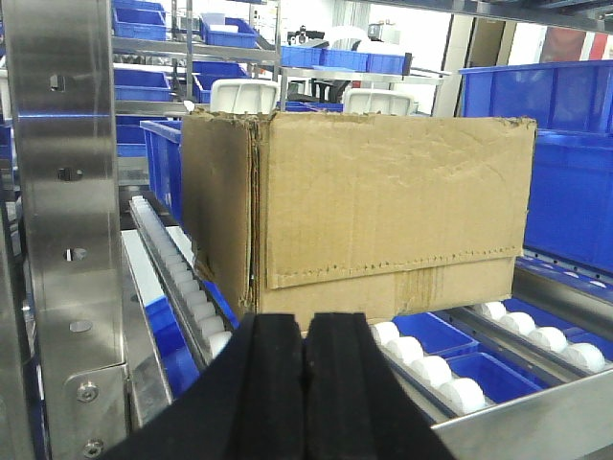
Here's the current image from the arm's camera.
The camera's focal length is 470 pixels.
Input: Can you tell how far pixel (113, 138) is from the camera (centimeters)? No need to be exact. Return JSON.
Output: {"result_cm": 30}
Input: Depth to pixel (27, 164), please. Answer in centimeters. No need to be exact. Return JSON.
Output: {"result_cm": 27}
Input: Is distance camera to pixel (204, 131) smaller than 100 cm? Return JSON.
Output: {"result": true}
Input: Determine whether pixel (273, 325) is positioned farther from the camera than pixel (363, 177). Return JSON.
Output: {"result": false}
